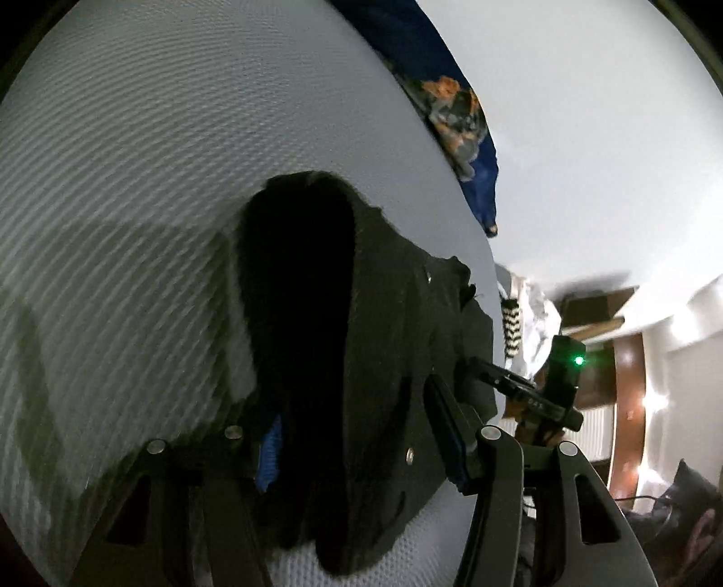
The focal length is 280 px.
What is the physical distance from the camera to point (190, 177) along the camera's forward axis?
0.311 ft

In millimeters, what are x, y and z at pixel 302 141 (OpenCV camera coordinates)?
(-39, -108, 159)

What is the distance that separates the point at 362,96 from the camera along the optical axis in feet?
0.812

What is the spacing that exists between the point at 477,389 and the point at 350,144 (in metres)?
0.321

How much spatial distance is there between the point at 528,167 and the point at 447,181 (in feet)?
1.256

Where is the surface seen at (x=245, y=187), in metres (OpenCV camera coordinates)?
(-0.057, -0.058, 0.121)

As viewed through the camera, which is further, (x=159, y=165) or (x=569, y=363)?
(x=569, y=363)

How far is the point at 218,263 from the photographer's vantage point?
0.106m

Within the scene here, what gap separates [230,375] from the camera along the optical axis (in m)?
0.104

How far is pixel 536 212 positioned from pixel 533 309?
30.88 inches

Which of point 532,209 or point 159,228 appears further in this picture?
point 532,209

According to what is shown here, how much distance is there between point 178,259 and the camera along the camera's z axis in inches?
3.56

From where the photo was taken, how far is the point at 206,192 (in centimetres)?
10.2

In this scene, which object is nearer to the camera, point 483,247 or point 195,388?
point 195,388

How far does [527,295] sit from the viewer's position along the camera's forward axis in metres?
1.392

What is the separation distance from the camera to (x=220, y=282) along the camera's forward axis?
106 millimetres

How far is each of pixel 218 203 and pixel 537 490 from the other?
0.165m
